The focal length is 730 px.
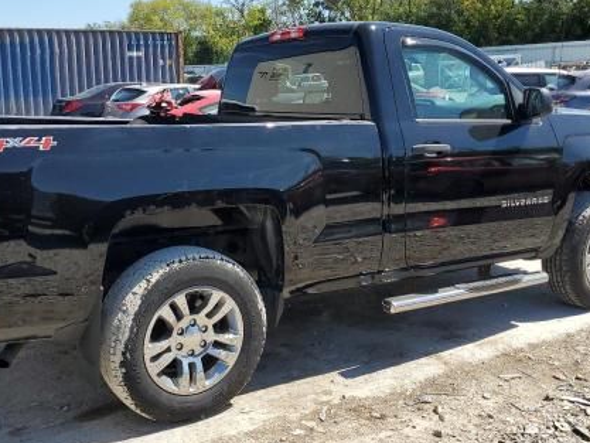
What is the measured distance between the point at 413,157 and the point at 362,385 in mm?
1267

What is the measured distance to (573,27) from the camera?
160 feet

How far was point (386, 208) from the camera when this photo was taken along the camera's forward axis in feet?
13.1

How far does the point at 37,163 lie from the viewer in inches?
117

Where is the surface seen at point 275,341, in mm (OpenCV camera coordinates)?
(-127, 764, 4660)

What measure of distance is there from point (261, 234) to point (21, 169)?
1.31 m

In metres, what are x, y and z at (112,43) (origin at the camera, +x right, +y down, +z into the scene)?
(-4.93, -4.82, 19.66)

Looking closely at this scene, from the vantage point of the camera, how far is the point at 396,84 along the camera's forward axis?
4.08m

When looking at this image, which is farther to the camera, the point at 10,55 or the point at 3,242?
the point at 10,55

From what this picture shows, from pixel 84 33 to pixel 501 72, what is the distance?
16.6 metres

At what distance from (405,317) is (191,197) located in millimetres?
2293

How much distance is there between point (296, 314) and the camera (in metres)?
5.16

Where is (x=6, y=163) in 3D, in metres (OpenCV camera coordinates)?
(-1.17, -0.23, 2.92)

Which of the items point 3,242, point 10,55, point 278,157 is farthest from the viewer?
point 10,55

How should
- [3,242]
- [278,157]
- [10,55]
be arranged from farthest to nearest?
[10,55], [278,157], [3,242]

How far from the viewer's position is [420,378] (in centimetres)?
407

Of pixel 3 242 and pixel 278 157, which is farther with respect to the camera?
pixel 278 157

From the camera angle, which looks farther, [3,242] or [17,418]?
[17,418]

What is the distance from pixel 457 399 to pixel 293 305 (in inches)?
72.5

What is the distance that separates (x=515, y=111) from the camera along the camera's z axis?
4614 millimetres

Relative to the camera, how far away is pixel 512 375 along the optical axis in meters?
4.11

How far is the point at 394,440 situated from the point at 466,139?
5.98ft

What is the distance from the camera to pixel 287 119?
14.8 ft
